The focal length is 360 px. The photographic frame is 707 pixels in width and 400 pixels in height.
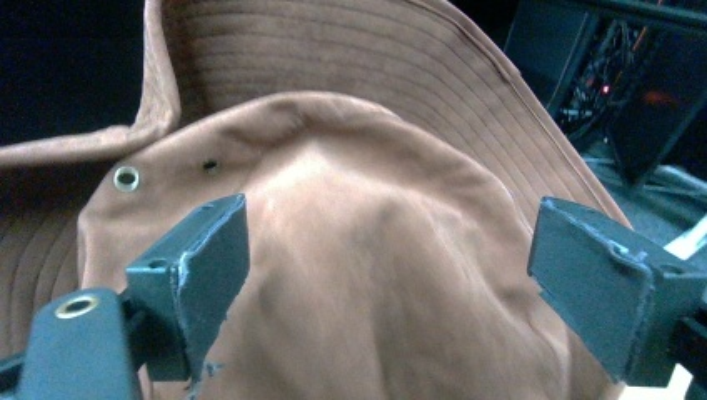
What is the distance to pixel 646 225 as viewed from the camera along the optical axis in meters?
1.416

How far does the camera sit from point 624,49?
149.3 centimetres

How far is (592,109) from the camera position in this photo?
1618 mm

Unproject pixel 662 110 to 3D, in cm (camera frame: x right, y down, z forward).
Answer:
(116.4, -33.4, 135.1)

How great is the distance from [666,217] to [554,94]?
72.8cm

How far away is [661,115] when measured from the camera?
4.457 ft

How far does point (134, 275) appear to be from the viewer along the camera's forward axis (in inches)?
2.49

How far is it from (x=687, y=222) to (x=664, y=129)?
1.323ft

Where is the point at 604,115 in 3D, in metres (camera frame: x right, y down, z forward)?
(1.180, -0.394, 1.687)

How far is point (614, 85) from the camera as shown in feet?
5.180

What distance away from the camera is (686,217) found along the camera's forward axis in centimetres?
143.4

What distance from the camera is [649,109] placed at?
4.766ft

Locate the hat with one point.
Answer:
(376, 250)
